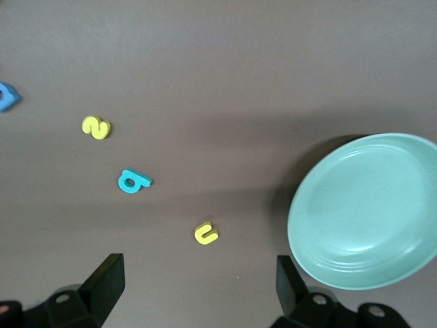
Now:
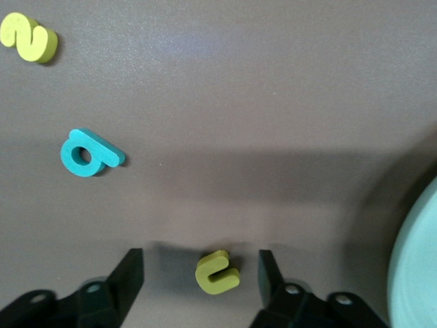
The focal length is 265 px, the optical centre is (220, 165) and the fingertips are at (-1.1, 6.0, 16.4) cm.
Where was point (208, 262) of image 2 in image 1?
[201, 228]
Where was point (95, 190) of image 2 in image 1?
[137, 199]
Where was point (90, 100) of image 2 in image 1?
[130, 152]
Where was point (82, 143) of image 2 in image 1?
[129, 176]
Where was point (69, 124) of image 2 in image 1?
[120, 166]
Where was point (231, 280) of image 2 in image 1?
[213, 236]
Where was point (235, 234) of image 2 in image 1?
[214, 212]
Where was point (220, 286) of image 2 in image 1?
[208, 240]
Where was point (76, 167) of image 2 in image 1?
[127, 189]
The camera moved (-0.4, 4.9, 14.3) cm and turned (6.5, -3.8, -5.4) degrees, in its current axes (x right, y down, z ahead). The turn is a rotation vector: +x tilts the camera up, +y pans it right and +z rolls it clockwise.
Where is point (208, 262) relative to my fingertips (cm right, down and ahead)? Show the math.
In image 1: (201, 228)
Lens distortion: small
With the camera's turn undone = (201, 228) rotated by (-6.5, 3.8, 5.4) degrees = (211, 259)
Shift in x = 211 - 208 = 3 px, too small to triangulate
Depth ~ 15.8 cm
Right of the camera = (x - centre x) * depth / focal length = (208 - 220) * 15.8 / 265 = -0.7 cm
Down from the camera = (y - centre y) * depth / focal length = (262 - 165) * 15.8 / 265 = 5.8 cm
From the fingertips = (right, down, depth) - fingertips = (-0.7, 5.8, 15.8) - (-1.1, 6.0, 16.4) = (0.4, -0.2, -0.6) cm
Between the fingers? yes
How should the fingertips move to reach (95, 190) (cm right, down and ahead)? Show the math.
In image 1: (137, 199)
Lens distortion: small
With the camera's turn undone = (137, 199) rotated by (-6.5, 3.8, 5.4) degrees = (150, 222)
Shift in x = 150 - 95 = 55 px
Pixels from centre = 150 - 220 = -70 px
Depth = (focal length * move right - pixels from centre * move ahead) / shift = (265 * (-0.4) - (-70) * 14.3) / 55 = (-106 - (-1001)) / 55 = 895 / 55 = 16.3 cm
Right of the camera = (x - centre x) * depth / focal length = (95 - 220) * 16.3 / 265 = -7.7 cm
Down from the camera = (y - centre y) * depth / focal length = (190 - 165) * 16.3 / 265 = 1.5 cm
From the fingertips = (right, down, depth) - fingertips = (-7.7, 1.5, 16.3) - (-1.1, 6.0, 16.4) = (-6.6, -4.5, -0.1) cm
Between the fingers? no
